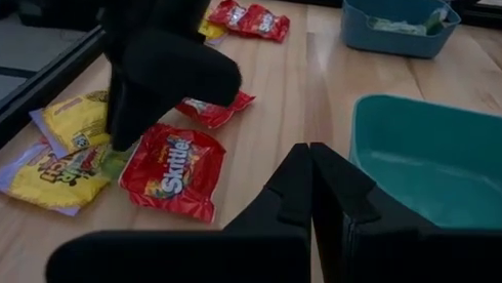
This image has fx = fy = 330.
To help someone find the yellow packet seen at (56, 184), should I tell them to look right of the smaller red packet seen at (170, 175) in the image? no
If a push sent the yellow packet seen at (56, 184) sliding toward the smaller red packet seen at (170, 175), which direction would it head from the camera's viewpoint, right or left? right
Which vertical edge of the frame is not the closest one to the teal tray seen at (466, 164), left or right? left
